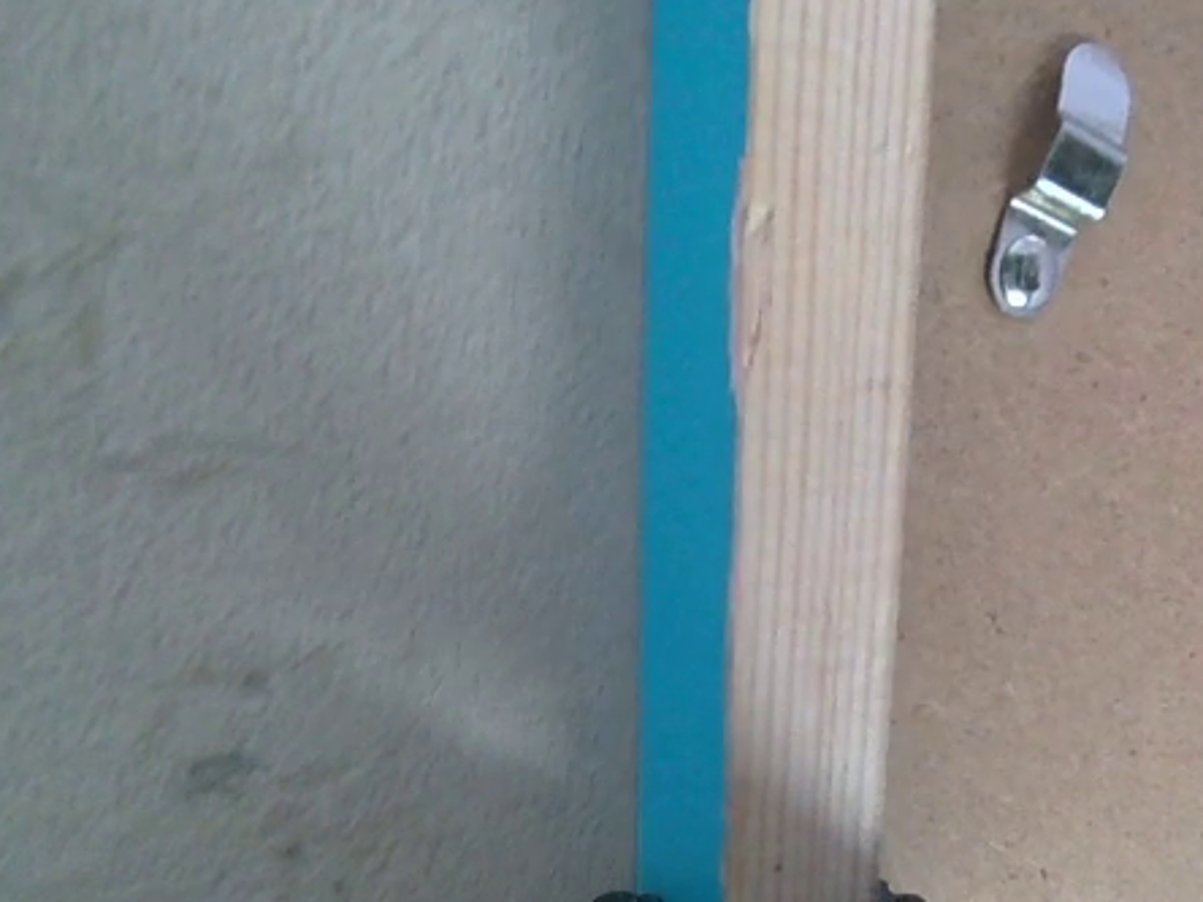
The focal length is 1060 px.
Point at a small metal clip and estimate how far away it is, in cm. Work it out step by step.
Position in the image: (1066, 199)
Edge pixels: (1013, 316), (1116, 62)
Size in the image = sqrt((1116 - 1013)^2 + (316 - 62)^2) = 274 px
Physical size: about 2.6 cm
Depth = focal length * physical size / size in the image = 1060 * 2.6 / 274 = 10.1 cm
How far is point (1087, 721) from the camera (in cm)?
12.1
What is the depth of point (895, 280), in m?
0.08
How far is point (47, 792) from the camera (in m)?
0.08
